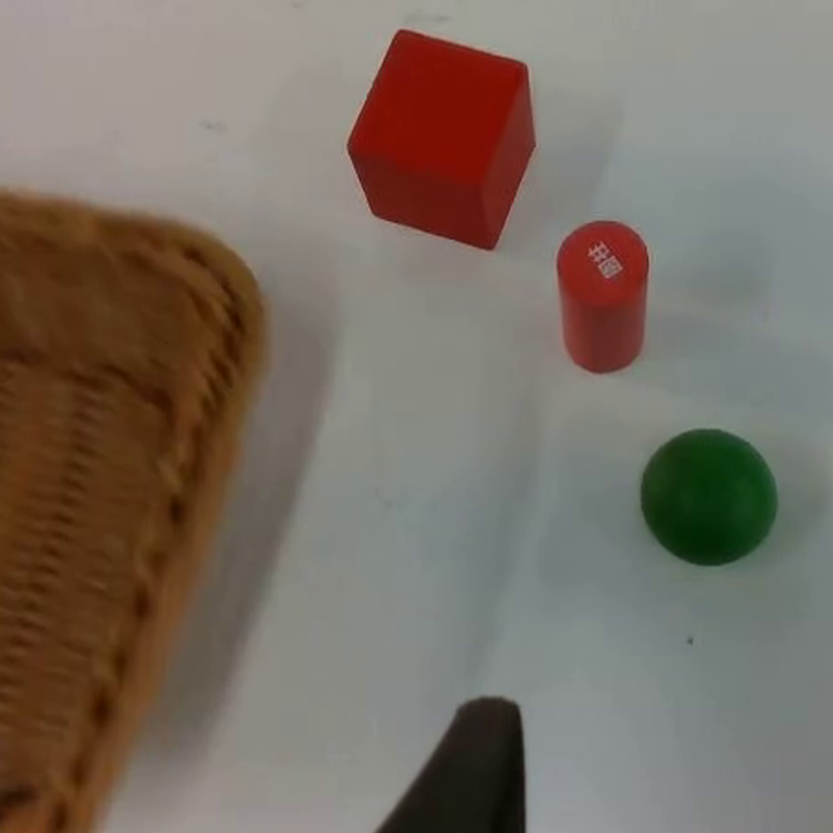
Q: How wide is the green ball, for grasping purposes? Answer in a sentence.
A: Edge to edge, the green ball spans 1.7 inches.
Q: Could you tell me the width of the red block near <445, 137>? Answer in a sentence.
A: The red block near <445, 137> is approximately 2.5 inches in width.
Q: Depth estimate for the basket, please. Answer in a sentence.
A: Relative to the camera, the basket sits at a depth of 14.1 inches.
